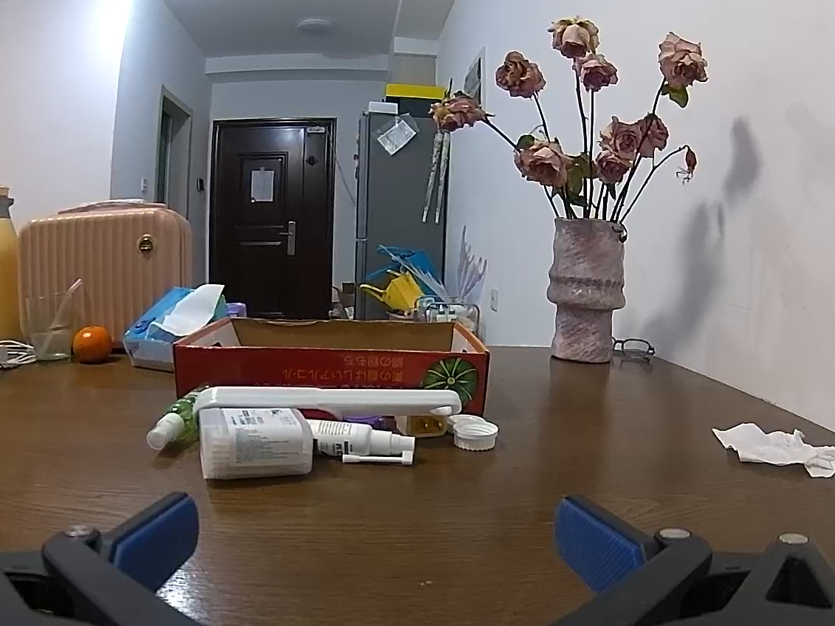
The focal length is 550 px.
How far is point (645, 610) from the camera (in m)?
0.064
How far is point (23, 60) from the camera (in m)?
2.484
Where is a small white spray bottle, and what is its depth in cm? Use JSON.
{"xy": [359, 442], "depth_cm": 44.3}
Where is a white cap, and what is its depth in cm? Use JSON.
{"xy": [474, 432], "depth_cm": 48.0}
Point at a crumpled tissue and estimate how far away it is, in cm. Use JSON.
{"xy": [777, 451], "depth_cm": 44.1}
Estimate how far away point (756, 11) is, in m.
0.558
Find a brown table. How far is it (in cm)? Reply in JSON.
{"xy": [452, 523], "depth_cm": 35.1}
